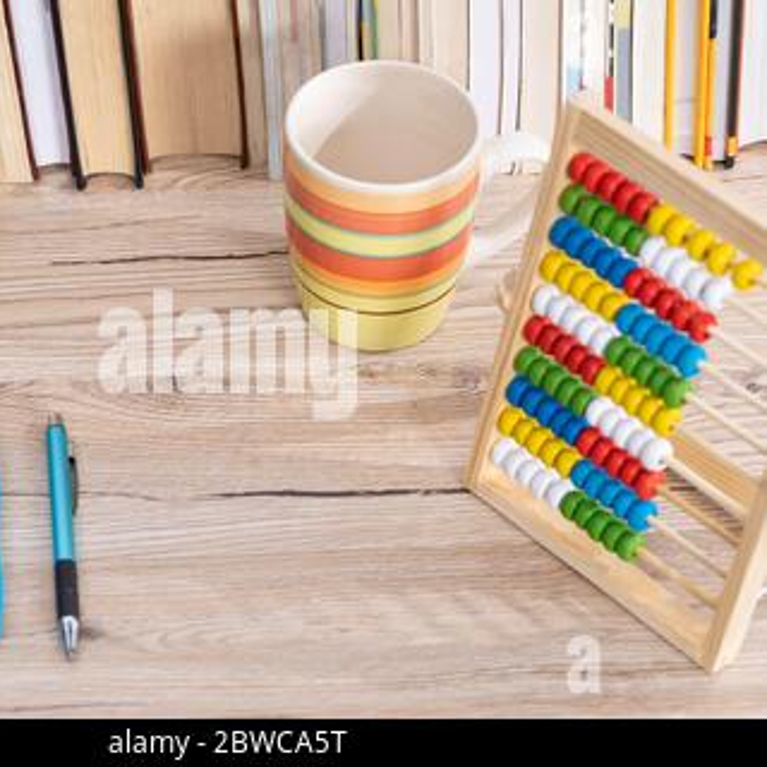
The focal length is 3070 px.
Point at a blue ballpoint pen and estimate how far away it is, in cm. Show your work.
Position in the image: (63, 533)
Endpoints: (56, 415), (70, 657)
Apparent size = sqrt((70 - 56)^2 + (657 - 415)^2) = 242 px
Actual size ≈ 11.2 cm
Distance from the camera = focal length * actual size / apparent size = 3070 * 11.2 / 242 = 142.1 cm
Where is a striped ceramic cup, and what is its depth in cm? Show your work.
Position in the image: (389, 197)
Endpoints: (372, 348), (403, 63)
Apparent size = sqrt((403 - 372)^2 + (348 - 63)^2) = 287 px
Actual size ≈ 13.6 cm
Distance from the camera = focal length * actual size / apparent size = 3070 * 13.6 / 287 = 145.5 cm
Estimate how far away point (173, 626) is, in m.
1.39
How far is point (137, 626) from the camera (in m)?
1.39
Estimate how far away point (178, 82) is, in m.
1.54
